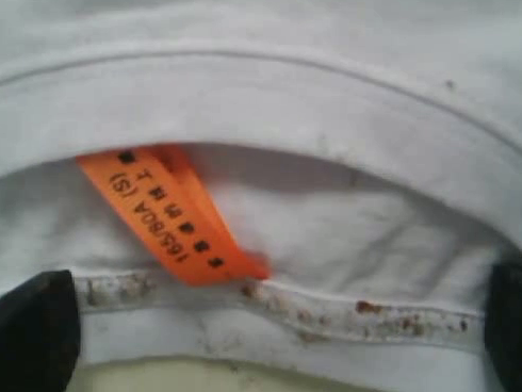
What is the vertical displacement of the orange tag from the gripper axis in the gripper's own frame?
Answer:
31 millimetres up.
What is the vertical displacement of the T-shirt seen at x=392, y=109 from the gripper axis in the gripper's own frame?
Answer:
46 millimetres up.
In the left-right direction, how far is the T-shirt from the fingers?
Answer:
21 millimetres right.
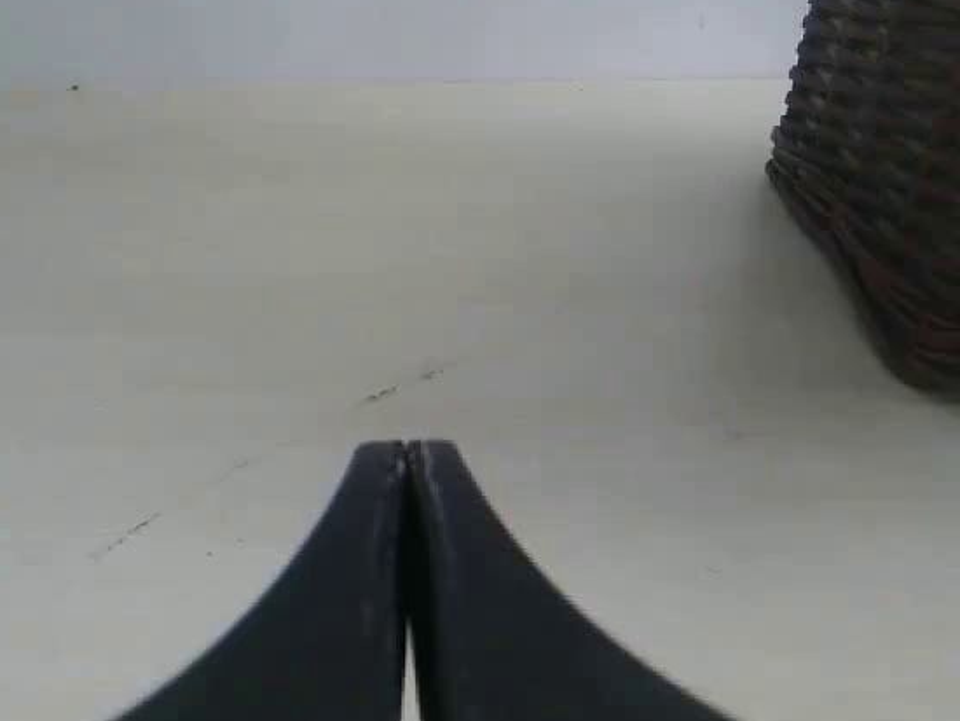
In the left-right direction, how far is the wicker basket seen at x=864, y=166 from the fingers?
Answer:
221 millimetres right.
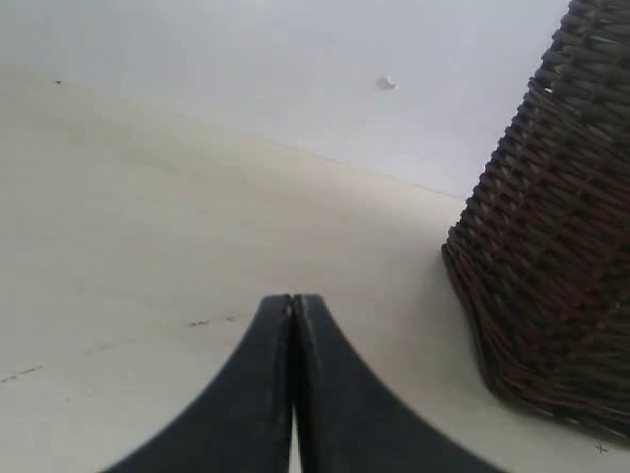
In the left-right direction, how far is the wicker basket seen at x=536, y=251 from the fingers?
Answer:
178 millimetres right.
